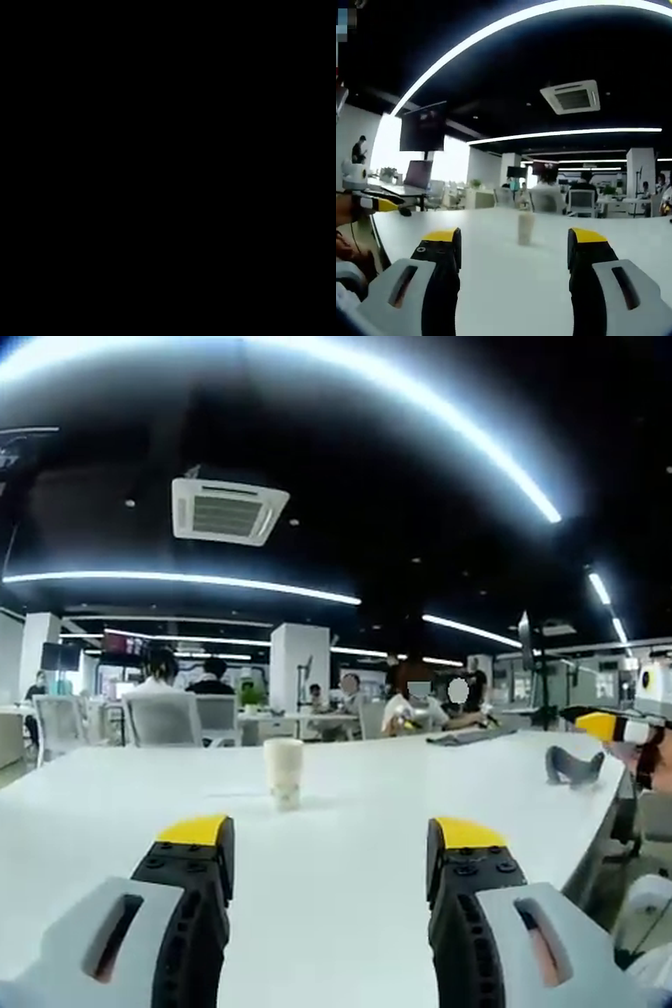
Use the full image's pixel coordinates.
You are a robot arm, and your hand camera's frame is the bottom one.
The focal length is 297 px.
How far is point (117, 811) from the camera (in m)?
0.394
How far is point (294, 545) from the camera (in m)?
2.919
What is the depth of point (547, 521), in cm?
202.9
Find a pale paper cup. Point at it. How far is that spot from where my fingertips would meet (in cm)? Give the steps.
Where the fingertips would meet: at (333, 801), depth ~ 12.4 cm
Pale paper cup: at (283, 773), depth ~ 52.3 cm
Forward = object depth - fingertip depth = 52.3 - 12.4 = 39.9 cm
Right of the fingertips ~ -9.9 cm
Down from the fingertips ~ 10.8 cm
Distance = sqrt(forward**2 + right**2 + down**2) = sqrt(39.9**2 + (-9.9)**2 + 10.8**2) = 42.5 cm
